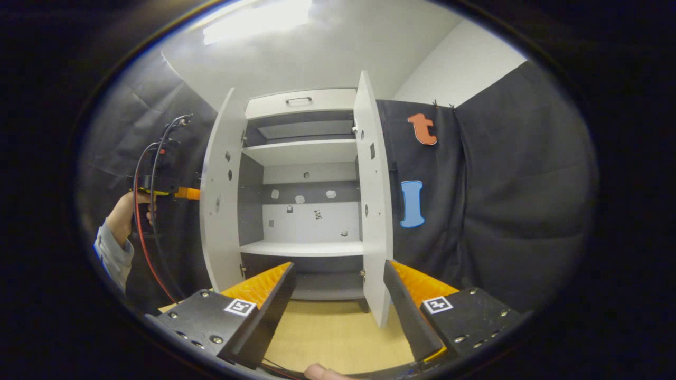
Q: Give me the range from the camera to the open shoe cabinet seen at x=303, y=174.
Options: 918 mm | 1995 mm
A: 918 mm
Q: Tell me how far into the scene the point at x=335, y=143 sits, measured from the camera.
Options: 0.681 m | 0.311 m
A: 0.681 m
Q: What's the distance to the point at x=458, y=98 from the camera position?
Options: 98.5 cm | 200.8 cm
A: 98.5 cm
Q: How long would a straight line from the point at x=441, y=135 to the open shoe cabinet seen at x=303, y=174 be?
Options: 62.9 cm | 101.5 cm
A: 101.5 cm
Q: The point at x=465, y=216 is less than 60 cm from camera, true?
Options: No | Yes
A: No
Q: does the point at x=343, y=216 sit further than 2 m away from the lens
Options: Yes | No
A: No
